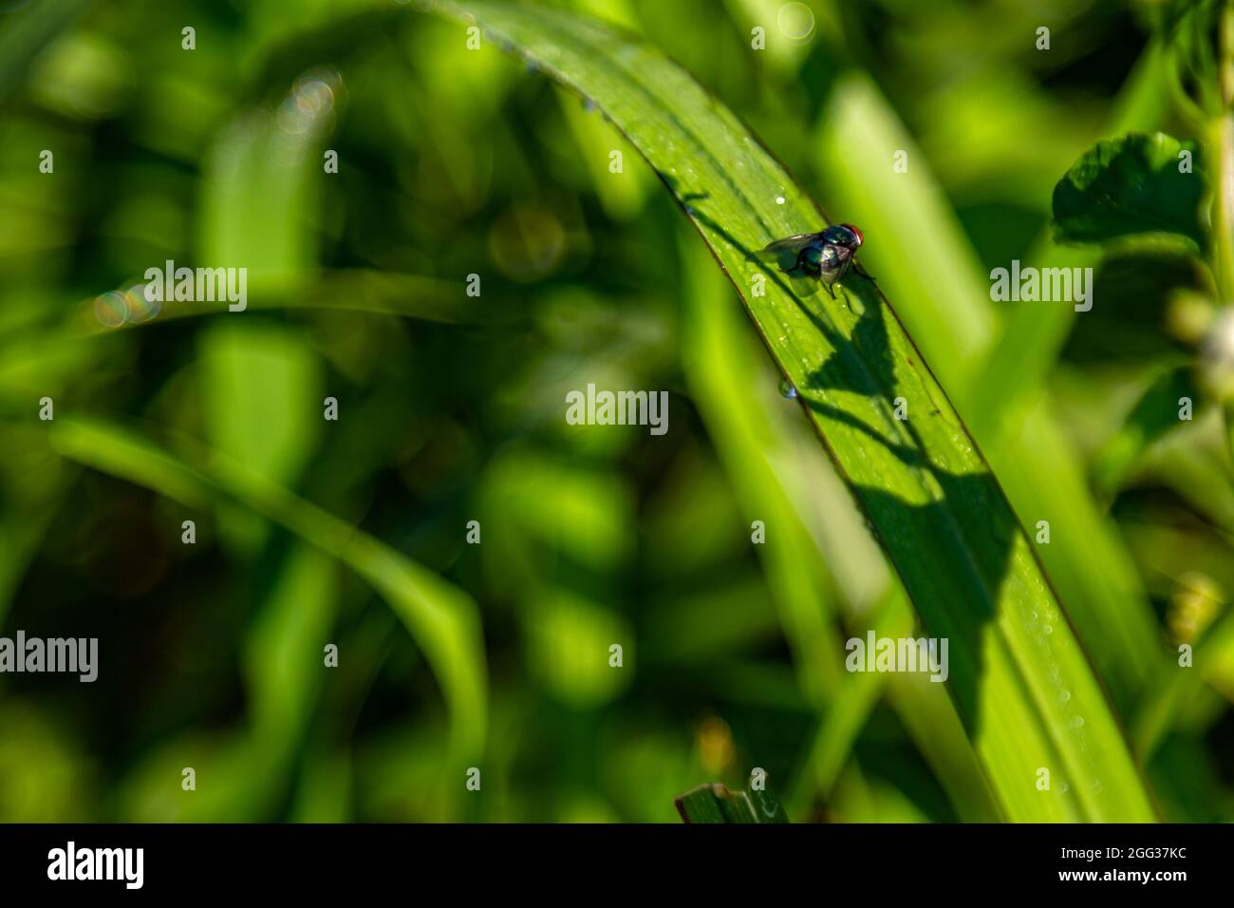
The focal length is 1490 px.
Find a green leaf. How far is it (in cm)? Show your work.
Location: (326, 533)
Opposite edges: (66, 418), (485, 670)
Span in pixels = √((485 − 66)² + (670 − 418)²) = 489 px
Real span ≈ 5.7 cm
Distance from the camera = focal length × real span / span in pixels = 1490 × 5.7 / 489 = 17.4 cm
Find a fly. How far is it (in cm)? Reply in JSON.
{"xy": [819, 255], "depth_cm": 12.9}
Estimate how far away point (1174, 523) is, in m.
0.222
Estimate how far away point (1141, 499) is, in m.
0.220
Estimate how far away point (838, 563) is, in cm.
19.5
